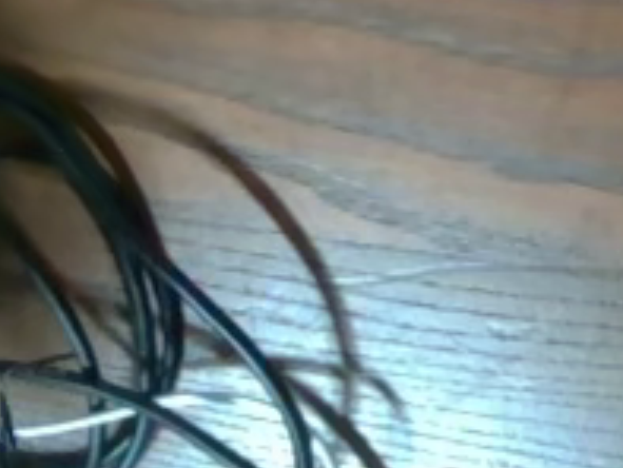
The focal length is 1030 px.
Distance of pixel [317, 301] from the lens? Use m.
about 0.268 m

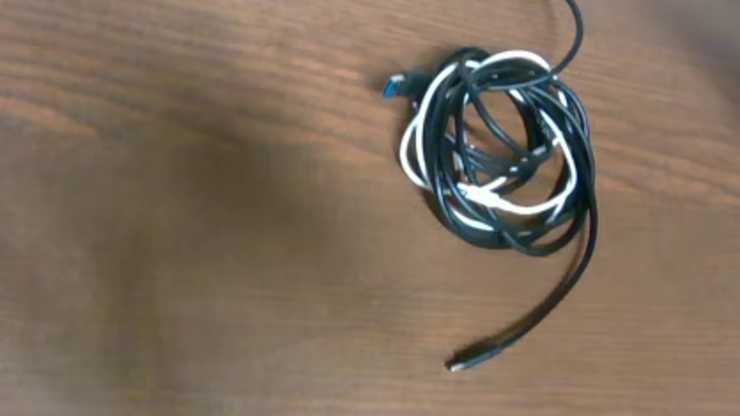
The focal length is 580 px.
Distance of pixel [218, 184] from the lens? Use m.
about 0.308 m

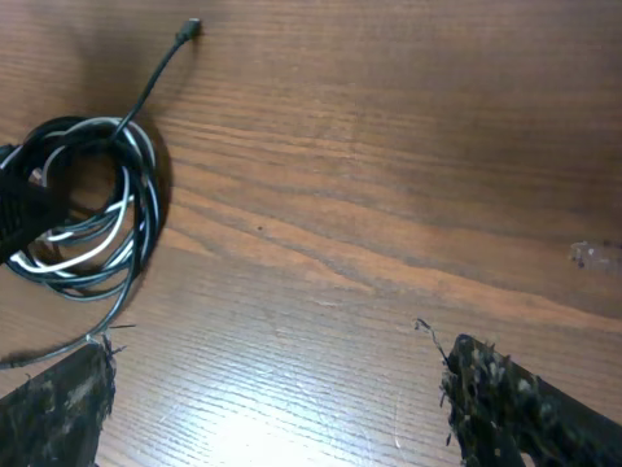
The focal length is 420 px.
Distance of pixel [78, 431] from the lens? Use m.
about 0.082 m

